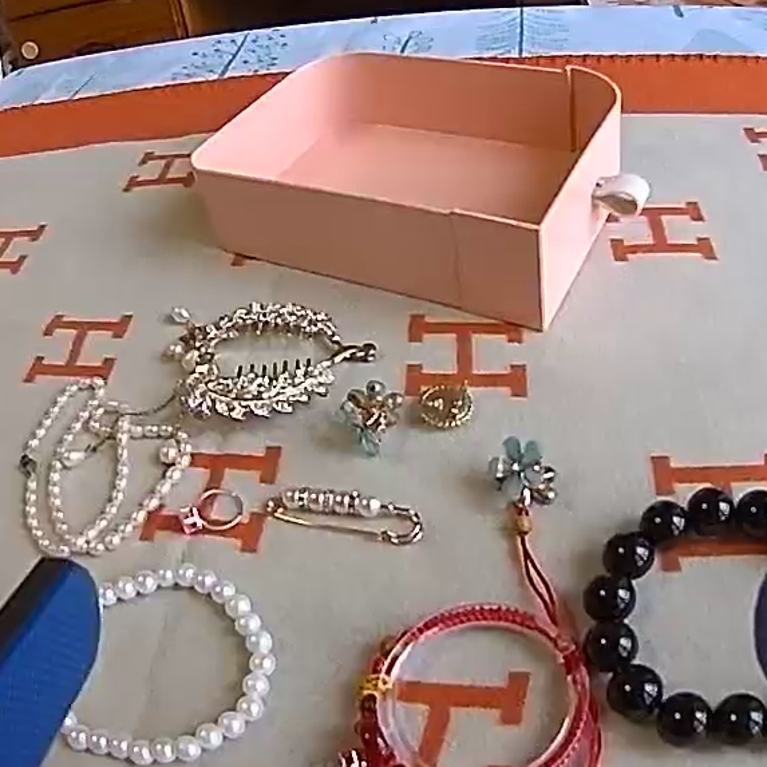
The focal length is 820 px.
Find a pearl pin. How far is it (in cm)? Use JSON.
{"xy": [352, 513], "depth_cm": 26.3}
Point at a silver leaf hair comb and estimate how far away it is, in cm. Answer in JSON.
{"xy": [265, 359], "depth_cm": 32.3}
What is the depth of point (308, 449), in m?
0.286
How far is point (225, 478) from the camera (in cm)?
28.0
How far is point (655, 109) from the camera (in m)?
0.435
